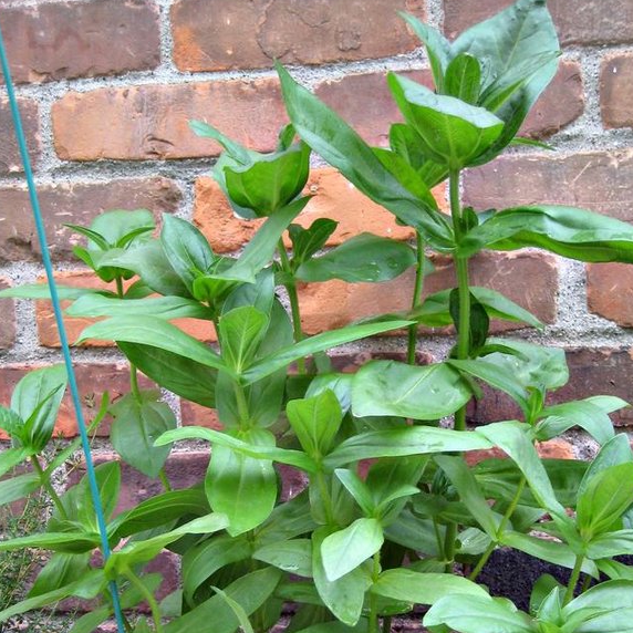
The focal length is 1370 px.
the green leaf at pixel column 359, row 161 actual length (m): 0.147
the weathered brick at pixel column 398, row 291 length estimate (m): 0.199
the green stem at pixel column 292, row 299 grasp width (m): 0.006
the green stem at pixel column 292, row 299/the weathered brick at pixel column 398, row 291 farther from lens: weathered brick
